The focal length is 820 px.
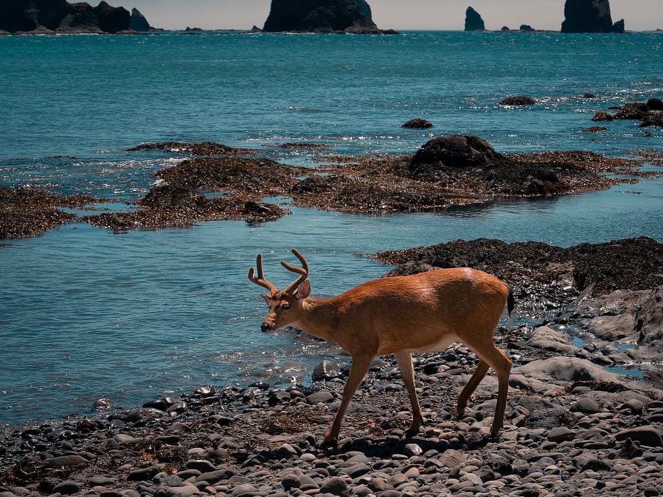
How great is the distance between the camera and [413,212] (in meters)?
22.4

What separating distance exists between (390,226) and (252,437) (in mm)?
11912

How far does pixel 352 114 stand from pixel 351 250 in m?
33.1

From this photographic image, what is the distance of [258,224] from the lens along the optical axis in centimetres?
2075

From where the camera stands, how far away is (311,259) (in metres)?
17.2

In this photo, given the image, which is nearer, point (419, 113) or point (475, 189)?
point (475, 189)

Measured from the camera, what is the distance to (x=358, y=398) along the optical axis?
10273mm

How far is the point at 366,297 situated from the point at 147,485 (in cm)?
294

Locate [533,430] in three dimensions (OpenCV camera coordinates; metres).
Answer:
(2.11, 1.90, 8.53)

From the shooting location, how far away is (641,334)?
1173cm

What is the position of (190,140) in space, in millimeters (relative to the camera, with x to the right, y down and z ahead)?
(-6337, -4851, 36719)

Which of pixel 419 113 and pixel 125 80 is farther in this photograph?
pixel 125 80

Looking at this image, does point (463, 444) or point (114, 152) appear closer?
point (463, 444)

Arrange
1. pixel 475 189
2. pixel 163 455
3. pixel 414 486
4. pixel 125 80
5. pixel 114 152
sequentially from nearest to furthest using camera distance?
pixel 414 486 < pixel 163 455 < pixel 475 189 < pixel 114 152 < pixel 125 80

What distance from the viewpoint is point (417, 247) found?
58.7 feet

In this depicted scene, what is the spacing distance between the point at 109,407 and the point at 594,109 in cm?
4940

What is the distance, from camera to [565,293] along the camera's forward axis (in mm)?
14609

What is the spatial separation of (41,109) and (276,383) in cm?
4303

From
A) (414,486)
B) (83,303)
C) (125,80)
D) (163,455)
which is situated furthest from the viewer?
(125,80)

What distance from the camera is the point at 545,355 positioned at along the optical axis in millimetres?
11461

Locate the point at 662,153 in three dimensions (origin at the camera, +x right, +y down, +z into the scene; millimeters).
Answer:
(13633, -3939, 33656)

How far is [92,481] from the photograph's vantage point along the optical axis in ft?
26.7

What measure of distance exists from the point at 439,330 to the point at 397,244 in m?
9.90
